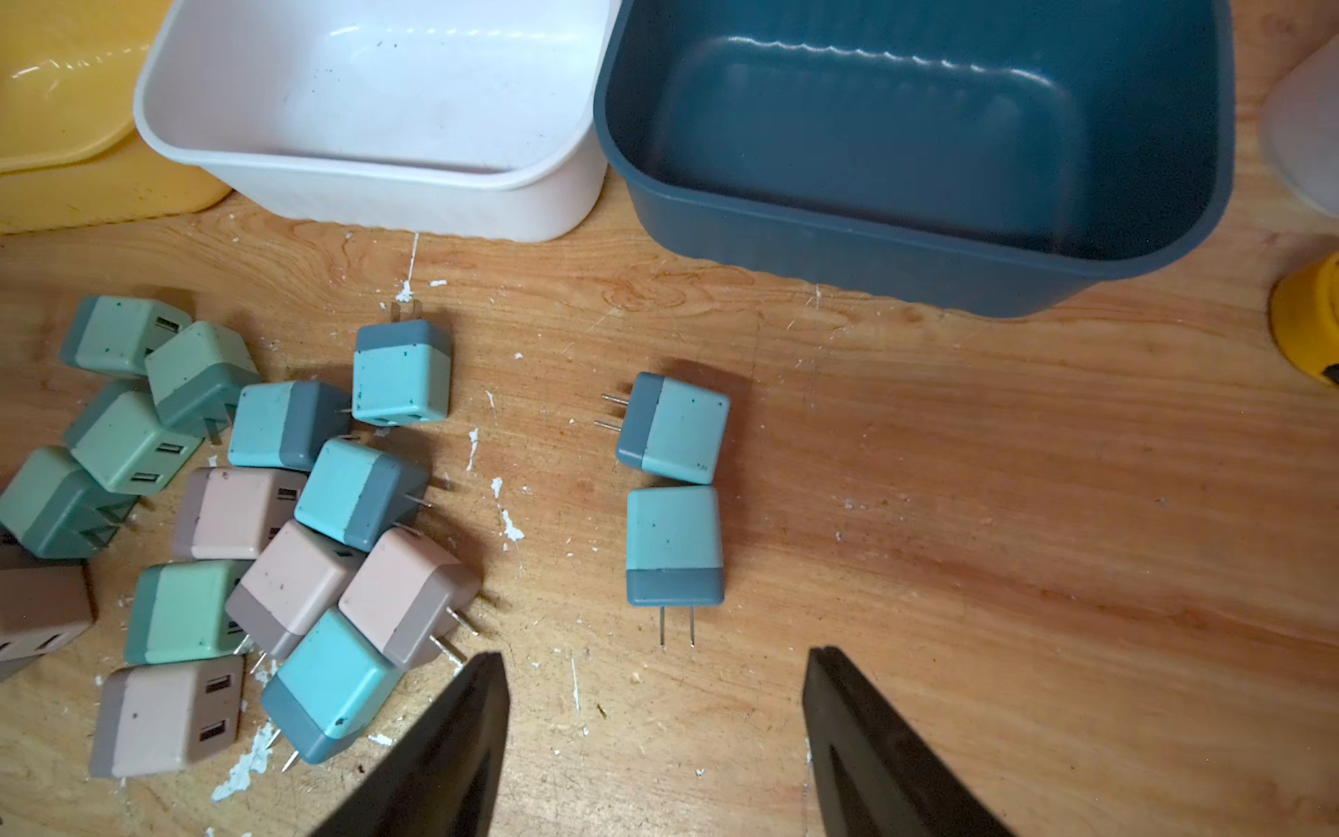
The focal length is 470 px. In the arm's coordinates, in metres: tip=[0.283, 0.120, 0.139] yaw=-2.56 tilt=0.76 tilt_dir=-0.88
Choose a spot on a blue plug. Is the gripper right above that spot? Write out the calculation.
Blue plug: at (672, 543)
Where the gripper would land: (683, 614)
Error right in the image ≈ -0.005 m
Error up in the image ≈ 0.027 m
Image right, in the arm's axes = (cos(yaw), sin(yaw)) = (cos(-2.56), sin(-2.56)) = (-0.836, -0.549)
Image up, in the arm's axes = (-sin(yaw), cos(yaw)) = (0.549, -0.836)
Move = error right × image right + error up × image up = -0.005 × (-0.836, -0.549) + 0.027 × (0.549, -0.836) = (0.019, -0.020) m
Target = tip + move = (0.283, 0.120) + (0.019, -0.020) = (0.302, 0.100) m
Length of the move = √(0.019² + (-0.020)²) = 0.028 m
Lined up (within 0.02 m)? 0.028 ≥ 0.02, so no
